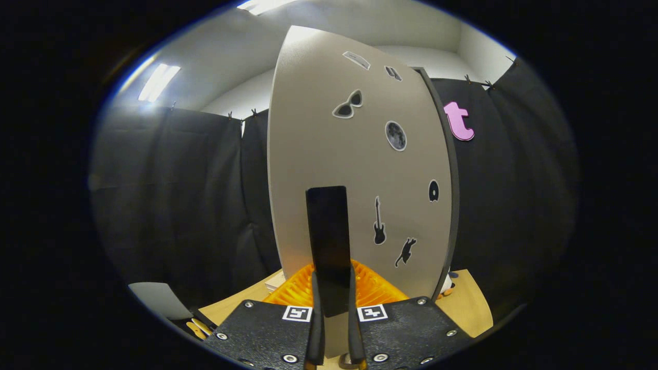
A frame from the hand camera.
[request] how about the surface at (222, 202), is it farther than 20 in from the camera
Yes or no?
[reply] yes
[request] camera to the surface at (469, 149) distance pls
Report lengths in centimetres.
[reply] 59.3 cm
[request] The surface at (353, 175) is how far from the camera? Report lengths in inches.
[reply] 6.3 in
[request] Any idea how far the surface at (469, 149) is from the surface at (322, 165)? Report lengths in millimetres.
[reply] 834 mm
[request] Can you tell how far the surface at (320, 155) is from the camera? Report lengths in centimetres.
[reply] 15.0 cm
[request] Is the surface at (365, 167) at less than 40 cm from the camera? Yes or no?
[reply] yes
